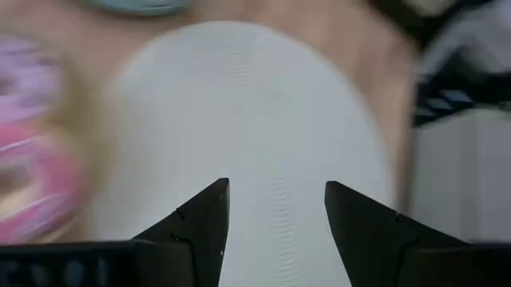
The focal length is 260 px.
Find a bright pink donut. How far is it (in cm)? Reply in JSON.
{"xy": [30, 151], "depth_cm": 17.3}
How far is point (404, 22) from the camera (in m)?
0.533
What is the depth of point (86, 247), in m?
0.035
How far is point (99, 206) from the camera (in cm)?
22.4
